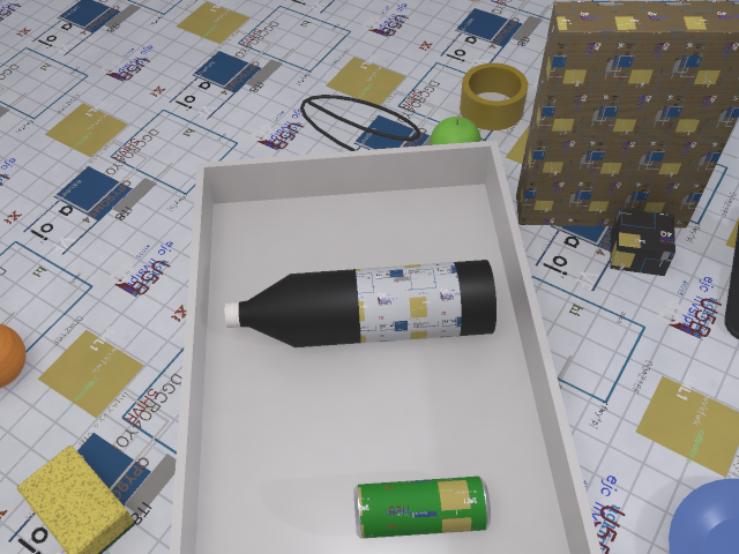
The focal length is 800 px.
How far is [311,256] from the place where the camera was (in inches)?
41.21

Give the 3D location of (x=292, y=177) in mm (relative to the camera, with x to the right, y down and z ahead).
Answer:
(-104, -135, 1077)

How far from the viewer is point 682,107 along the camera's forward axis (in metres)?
0.909

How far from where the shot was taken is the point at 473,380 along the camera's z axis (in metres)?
0.934

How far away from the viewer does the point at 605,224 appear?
1.071m

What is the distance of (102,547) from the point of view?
0.809 metres

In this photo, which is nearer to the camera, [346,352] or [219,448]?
[219,448]

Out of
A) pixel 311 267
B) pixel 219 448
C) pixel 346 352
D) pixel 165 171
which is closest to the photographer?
pixel 219 448

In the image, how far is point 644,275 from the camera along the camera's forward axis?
3.365ft

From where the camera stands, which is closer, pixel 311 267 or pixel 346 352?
pixel 346 352

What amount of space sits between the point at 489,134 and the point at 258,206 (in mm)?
358

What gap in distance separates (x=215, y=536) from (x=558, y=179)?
58.5 cm

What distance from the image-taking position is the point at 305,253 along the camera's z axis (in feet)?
3.446

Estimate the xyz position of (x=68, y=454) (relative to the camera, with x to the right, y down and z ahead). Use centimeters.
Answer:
(-32.3, 19.0, 84.1)

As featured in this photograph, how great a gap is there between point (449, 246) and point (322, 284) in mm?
220

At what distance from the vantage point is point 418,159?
1.071 metres

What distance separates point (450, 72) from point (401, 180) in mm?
270

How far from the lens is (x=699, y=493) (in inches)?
32.88

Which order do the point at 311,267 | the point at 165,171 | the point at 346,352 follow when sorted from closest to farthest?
the point at 346,352 < the point at 311,267 < the point at 165,171

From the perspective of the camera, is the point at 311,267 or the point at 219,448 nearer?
the point at 219,448

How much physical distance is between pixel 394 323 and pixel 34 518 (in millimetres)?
445

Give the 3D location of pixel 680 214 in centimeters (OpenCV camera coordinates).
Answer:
(40.0, -8.1, 104.9)

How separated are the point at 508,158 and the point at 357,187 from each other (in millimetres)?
226
